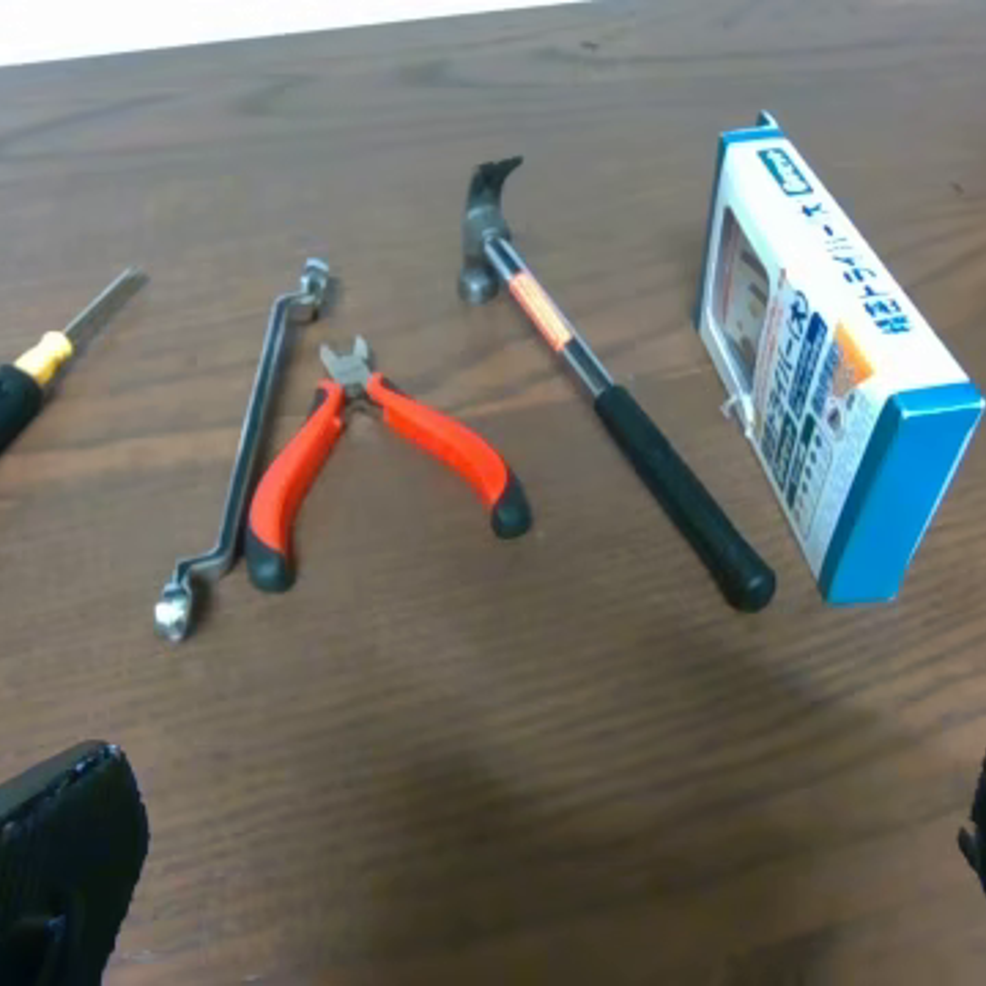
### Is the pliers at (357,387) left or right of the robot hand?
Left.

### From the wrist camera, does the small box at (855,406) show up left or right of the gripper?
Right.

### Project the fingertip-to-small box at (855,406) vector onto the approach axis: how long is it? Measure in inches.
~5.3 inches.

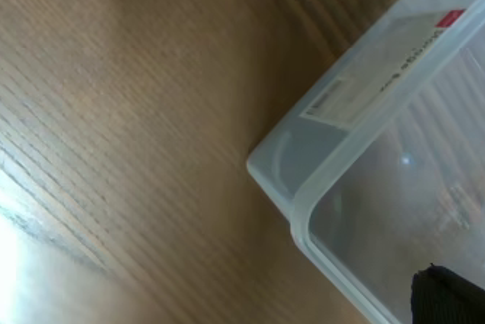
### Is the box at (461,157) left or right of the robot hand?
Right.

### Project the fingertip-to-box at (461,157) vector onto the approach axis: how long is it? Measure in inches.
~8.5 inches.

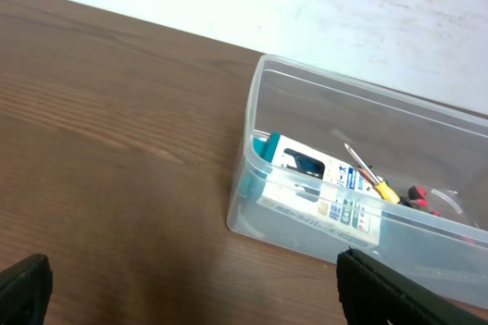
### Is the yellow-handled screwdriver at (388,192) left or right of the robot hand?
Right.

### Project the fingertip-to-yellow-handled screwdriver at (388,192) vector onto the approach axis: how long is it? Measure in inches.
~7.2 inches.

